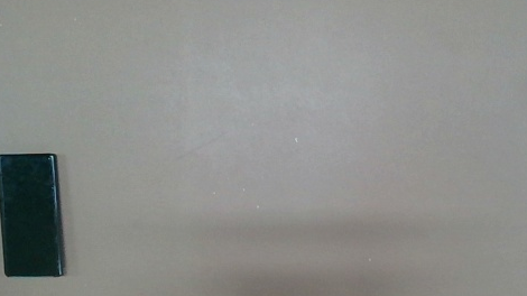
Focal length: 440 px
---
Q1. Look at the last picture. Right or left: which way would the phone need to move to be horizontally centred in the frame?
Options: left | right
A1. right

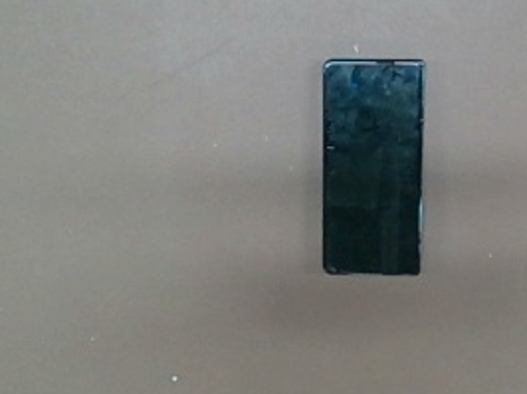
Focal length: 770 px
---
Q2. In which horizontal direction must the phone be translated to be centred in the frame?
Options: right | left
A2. left

